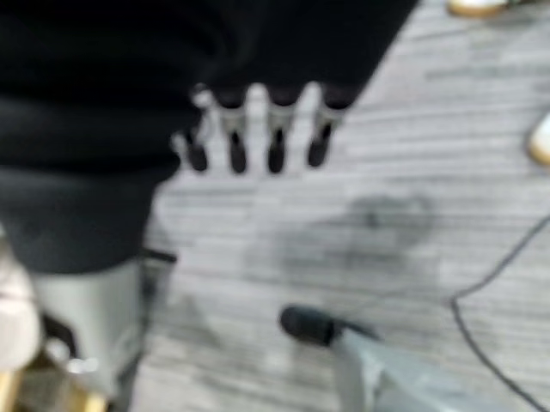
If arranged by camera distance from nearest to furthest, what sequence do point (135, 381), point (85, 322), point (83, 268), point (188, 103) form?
point (188, 103) < point (83, 268) < point (85, 322) < point (135, 381)

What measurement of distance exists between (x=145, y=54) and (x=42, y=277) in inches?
3.97

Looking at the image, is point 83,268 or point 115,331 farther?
point 115,331

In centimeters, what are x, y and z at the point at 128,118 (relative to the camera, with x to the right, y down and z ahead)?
(-3.4, -2.6, 6.9)

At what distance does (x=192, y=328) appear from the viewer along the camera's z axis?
0.64 meters

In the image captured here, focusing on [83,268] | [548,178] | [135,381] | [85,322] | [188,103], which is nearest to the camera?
[188,103]

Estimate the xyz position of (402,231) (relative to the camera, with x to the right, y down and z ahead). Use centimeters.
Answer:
(29.4, 2.6, 57.0)

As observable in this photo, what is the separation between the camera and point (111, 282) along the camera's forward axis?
12.9cm

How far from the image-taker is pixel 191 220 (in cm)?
73.7

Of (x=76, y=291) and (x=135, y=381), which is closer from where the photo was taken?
(x=76, y=291)

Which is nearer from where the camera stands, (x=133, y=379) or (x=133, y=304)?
(x=133, y=304)

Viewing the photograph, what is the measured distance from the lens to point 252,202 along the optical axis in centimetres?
69.3

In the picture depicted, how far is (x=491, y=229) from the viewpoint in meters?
0.52

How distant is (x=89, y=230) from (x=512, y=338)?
64.8 centimetres

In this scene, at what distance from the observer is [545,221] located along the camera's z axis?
0.50m

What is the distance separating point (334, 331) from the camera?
48.5cm

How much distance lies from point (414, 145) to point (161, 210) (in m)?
0.67

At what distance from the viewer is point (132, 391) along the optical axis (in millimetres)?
633

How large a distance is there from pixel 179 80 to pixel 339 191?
0.60 metres

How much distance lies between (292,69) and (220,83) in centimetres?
3.0

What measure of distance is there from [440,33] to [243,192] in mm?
642

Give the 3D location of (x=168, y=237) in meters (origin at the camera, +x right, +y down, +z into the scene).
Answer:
(-0.258, 0.050, 0.745)

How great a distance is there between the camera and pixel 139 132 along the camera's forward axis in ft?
0.24
